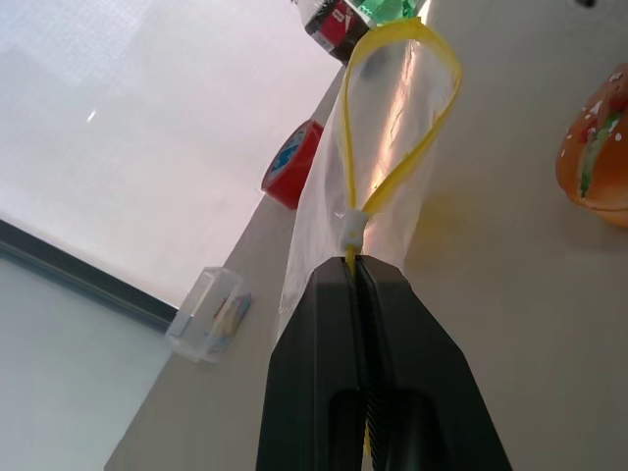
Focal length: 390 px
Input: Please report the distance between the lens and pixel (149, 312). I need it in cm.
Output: 86.7 cm
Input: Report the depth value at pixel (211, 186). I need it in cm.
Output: 89.3 cm
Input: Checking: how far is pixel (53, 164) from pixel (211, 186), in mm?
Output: 325 mm
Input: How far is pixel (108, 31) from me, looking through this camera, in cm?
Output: 77.2 cm
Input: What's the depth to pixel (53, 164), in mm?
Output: 799 mm
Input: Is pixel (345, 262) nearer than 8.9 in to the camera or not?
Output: yes
